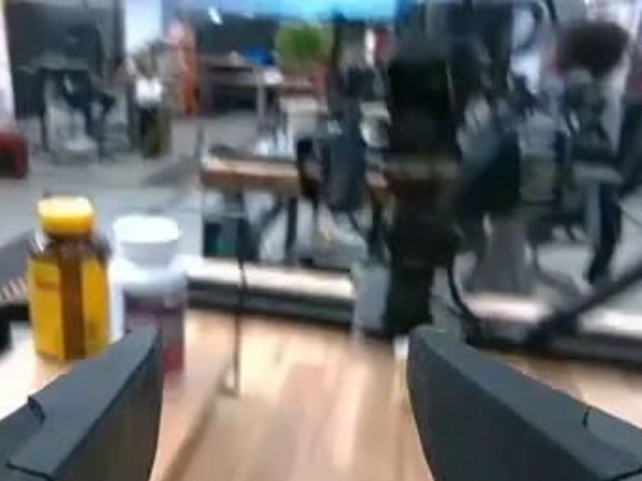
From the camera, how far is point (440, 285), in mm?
About 728 mm.
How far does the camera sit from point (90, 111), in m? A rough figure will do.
Depth: 5.06 m.
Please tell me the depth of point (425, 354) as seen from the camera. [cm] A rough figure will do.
Estimated at 10 cm.
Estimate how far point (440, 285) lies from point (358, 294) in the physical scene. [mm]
About 110 mm apart.
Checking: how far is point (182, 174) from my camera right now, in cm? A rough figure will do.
501 cm or so.
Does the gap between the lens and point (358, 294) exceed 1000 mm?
No.
